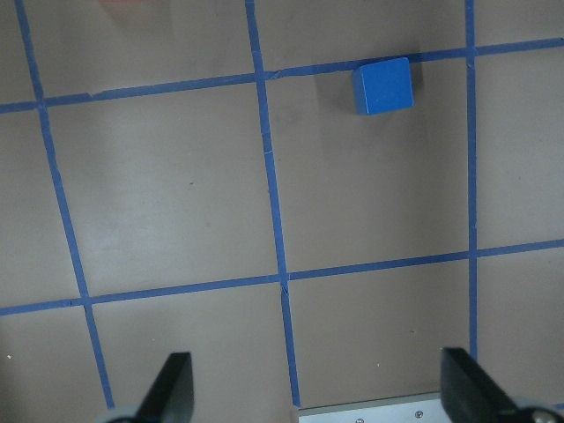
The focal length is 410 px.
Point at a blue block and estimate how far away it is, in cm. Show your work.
Location: (382, 83)
Edges: (354, 91), (411, 81)
Size in pixels = sqrt((411 - 354)^2 + (91 - 81)^2) = 58 px
Physical size ≈ 5.8 cm
Distance from the camera = focal length * physical size / size in pixels = 410 * 5.8 / 58 = 41.0 cm
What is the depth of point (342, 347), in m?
0.534
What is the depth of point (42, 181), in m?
0.474
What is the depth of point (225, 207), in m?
0.488
